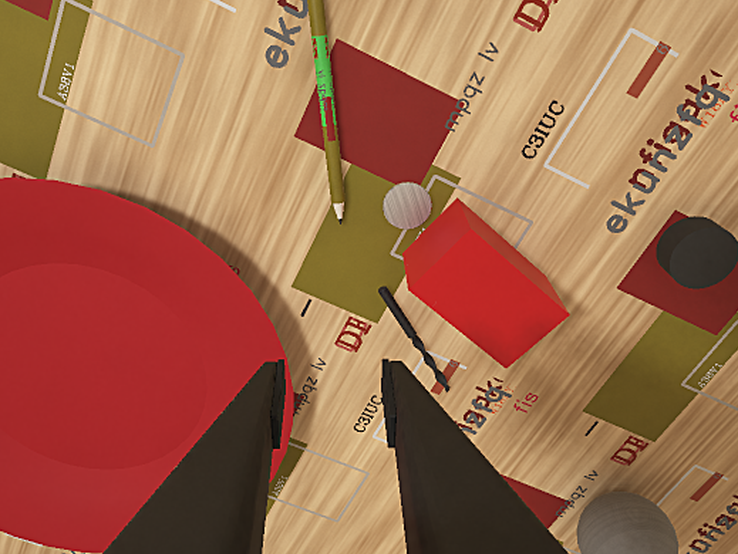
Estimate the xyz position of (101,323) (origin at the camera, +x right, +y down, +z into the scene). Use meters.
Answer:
(-0.151, 0.026, 0.348)

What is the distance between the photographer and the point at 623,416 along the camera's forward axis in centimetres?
38.5

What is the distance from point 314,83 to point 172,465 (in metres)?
0.250

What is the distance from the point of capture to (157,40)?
288 millimetres

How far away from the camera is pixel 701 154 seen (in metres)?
0.316

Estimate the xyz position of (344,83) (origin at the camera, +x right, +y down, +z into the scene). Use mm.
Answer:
(-12, -92, 298)

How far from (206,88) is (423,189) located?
0.381 feet

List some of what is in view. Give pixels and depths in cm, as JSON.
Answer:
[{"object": "cap", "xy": [697, 252], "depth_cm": 32.1}, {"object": "block", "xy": [482, 284], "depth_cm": 29.6}, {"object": "ball", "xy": [627, 541], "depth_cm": 36.5}, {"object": "plate", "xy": [59, 354], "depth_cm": 35.6}, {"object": "pen", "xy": [324, 78], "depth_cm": 29.0}, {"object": "coin", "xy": [407, 205], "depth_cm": 32.3}]

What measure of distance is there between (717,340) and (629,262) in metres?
0.075

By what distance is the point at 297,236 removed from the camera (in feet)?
1.087

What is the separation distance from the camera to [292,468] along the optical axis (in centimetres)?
40.0

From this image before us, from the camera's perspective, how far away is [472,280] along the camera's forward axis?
295 millimetres

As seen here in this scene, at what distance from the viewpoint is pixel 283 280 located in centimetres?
34.2

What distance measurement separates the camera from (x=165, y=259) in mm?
320

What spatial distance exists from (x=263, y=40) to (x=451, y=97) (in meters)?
0.092
